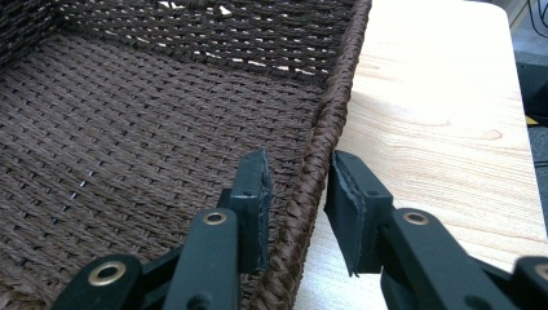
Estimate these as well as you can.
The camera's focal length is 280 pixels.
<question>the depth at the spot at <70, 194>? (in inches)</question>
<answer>About 8.6 in.</answer>
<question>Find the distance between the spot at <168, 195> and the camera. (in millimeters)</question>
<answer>About 213 mm.</answer>
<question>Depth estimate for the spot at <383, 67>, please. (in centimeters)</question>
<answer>About 30.9 cm.</answer>
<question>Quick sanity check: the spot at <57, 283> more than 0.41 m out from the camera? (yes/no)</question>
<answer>No.</answer>
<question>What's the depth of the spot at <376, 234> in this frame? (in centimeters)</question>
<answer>About 7.7 cm.</answer>
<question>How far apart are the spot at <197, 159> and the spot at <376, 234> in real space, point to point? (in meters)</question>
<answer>About 0.181 m.</answer>
